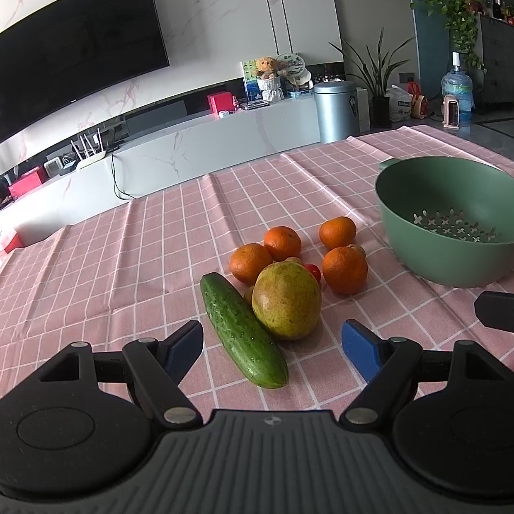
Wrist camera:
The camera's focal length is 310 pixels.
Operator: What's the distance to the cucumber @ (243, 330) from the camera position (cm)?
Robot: It's roughly 24.9 centimetres from the lens.
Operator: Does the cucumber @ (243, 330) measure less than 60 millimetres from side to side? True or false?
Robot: true
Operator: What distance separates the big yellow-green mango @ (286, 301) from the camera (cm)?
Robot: Somewhere near 24.2 centimetres.
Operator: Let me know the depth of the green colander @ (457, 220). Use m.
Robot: Depth: 0.365 metres.
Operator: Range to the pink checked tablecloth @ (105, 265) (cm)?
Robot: The depth is 43.1 centimetres.
